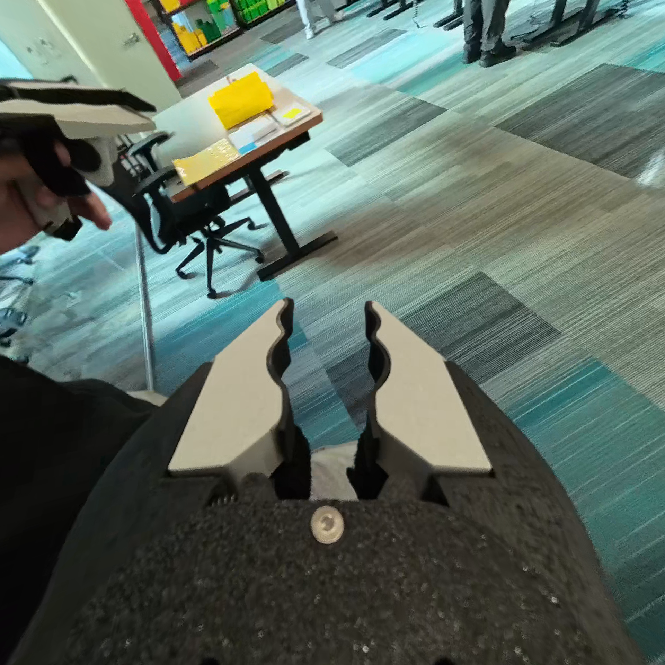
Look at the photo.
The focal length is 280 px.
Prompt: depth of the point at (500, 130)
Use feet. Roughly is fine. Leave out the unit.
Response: 6

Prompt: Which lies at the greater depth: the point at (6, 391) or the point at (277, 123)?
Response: point at (277, 123)

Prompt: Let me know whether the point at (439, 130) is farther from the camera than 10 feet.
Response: no

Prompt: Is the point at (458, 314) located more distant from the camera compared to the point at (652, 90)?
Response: no

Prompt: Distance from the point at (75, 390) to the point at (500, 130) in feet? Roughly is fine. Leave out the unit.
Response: 9

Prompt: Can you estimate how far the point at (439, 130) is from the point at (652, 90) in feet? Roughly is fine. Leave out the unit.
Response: 4

